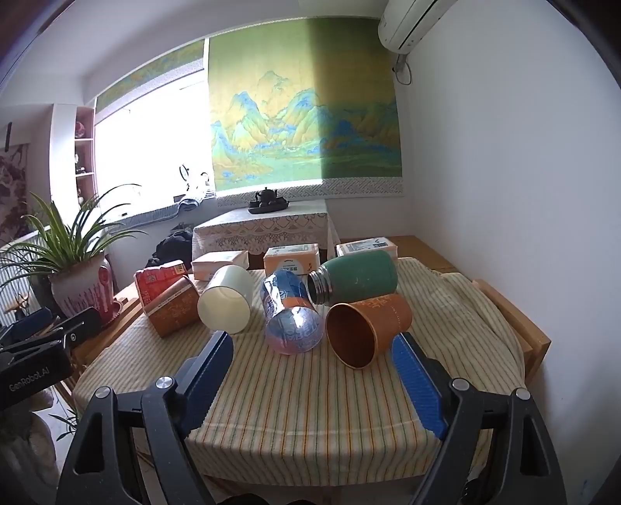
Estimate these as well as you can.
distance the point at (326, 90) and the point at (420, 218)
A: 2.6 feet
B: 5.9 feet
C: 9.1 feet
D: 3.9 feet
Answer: D
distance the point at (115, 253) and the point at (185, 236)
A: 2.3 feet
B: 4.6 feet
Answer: B
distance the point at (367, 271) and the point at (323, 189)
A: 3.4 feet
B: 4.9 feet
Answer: B
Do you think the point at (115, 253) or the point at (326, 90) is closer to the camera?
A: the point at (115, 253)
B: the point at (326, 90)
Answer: B
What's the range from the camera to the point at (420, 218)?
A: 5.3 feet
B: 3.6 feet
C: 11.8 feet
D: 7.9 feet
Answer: A
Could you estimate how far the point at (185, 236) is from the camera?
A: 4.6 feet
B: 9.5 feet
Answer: A
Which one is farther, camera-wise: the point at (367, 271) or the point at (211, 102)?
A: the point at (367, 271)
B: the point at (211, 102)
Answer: B
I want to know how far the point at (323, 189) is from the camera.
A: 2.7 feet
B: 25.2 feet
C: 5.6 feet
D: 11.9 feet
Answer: C
